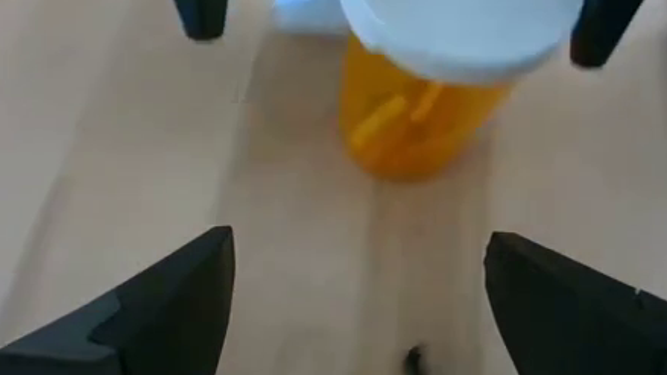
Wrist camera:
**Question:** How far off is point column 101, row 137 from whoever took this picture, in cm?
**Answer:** 14.0 cm.

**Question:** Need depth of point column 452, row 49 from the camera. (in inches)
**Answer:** 3.2 in.

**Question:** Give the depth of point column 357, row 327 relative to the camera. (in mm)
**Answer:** 129 mm.

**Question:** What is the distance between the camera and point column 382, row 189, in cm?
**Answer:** 14.2 cm.

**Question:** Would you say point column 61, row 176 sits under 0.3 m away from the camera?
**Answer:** Yes.

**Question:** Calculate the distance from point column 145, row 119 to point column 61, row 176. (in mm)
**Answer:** 28 mm.

